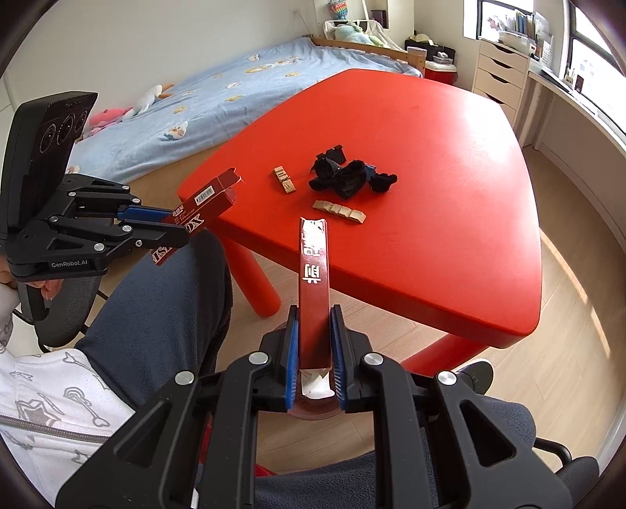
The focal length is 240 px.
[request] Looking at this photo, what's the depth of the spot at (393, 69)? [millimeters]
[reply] Roughly 742 millimeters from the viewpoint.
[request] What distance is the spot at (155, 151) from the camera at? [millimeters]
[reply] 588 millimeters.
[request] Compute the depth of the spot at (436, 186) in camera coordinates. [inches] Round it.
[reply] 11 inches, roughly.
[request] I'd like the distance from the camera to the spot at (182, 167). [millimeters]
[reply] I'd say 653 millimeters.
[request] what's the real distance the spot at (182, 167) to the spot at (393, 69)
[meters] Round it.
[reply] Somewhere around 0.90 meters.
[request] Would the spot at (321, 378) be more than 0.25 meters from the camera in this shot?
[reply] nope
